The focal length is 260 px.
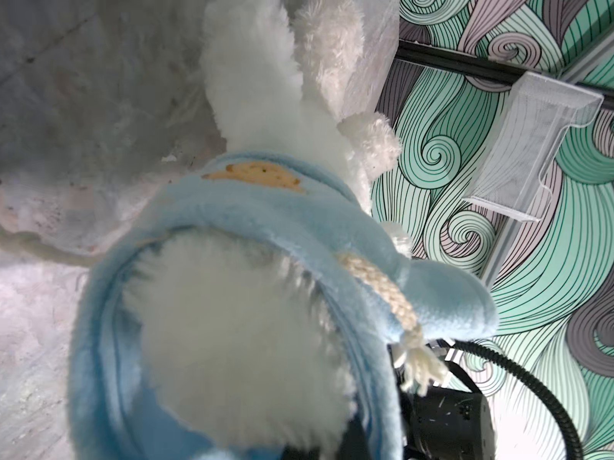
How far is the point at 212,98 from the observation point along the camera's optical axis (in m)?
0.16

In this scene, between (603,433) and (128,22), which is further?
(603,433)

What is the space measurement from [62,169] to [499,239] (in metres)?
0.78

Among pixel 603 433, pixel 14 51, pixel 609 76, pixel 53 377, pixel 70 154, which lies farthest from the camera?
pixel 603 433

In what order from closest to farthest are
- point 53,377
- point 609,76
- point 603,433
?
point 53,377 < point 609,76 < point 603,433

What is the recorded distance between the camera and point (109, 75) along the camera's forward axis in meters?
0.13

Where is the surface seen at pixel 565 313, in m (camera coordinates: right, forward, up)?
(0.640, 0.595, -0.194)

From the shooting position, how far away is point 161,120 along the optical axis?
0.17m

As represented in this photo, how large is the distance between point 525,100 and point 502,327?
20.40 inches

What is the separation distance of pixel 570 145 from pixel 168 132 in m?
0.85

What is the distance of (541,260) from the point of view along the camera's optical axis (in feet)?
2.01

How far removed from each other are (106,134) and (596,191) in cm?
90.9

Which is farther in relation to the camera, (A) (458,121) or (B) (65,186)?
(A) (458,121)

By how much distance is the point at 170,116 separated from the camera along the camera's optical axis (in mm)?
169

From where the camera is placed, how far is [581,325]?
0.58 m

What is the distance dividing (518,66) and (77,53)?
839mm

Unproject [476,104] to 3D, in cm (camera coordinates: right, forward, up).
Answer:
(44.4, 65.6, 30.5)

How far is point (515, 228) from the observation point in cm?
61.1

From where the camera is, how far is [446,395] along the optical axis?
23.6 centimetres

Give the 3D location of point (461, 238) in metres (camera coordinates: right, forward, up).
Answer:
(0.415, 0.669, -0.022)

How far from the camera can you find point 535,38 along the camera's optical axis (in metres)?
0.53

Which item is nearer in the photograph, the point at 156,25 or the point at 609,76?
the point at 156,25

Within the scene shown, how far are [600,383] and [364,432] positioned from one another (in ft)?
2.98
